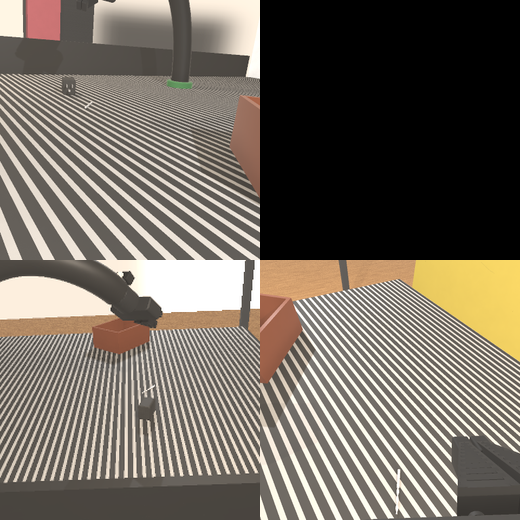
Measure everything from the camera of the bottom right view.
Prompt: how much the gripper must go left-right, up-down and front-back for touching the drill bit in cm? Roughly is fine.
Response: Left 5 cm, down 14 cm and forward 12 cm

